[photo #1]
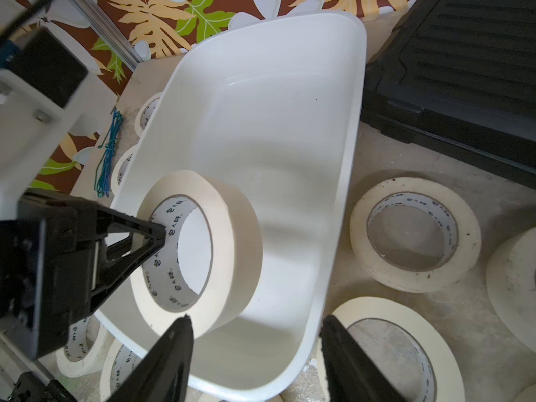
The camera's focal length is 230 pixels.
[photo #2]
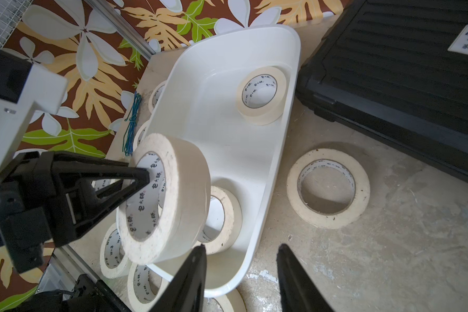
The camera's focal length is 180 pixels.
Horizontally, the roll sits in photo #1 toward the right.
